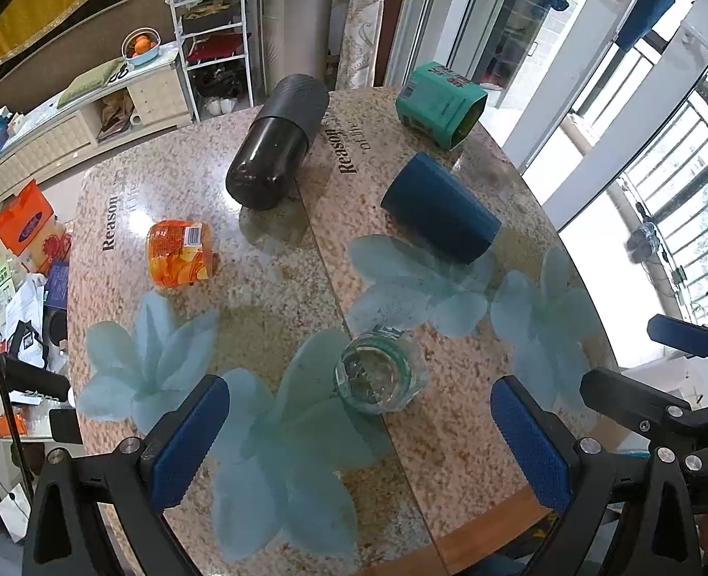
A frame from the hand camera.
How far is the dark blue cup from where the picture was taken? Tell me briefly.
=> The depth is 29 centimetres.
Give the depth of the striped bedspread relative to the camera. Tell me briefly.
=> This photo doesn't show any striped bedspread.
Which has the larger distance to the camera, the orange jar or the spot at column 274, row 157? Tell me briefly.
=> The spot at column 274, row 157 is the farther one.
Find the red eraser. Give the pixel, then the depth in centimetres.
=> No red eraser in view, so I can't say.
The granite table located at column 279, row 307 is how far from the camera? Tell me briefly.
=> 30 centimetres, roughly.
